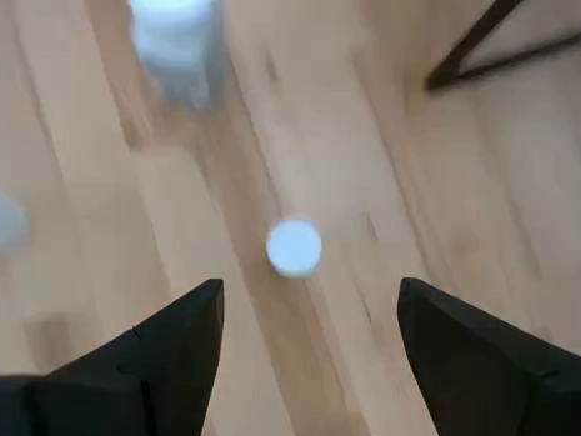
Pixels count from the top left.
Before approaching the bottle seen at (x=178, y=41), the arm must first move 2 in left and 3 in up.
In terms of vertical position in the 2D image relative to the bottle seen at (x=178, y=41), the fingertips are further down.
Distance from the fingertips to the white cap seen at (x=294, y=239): 3 in.
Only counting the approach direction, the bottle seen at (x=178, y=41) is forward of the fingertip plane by 4 in.
